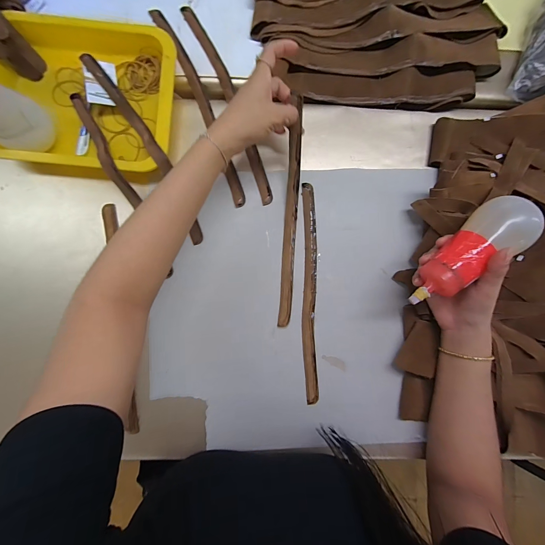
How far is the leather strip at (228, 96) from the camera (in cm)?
42.8
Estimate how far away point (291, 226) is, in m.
0.389
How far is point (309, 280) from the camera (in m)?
0.409
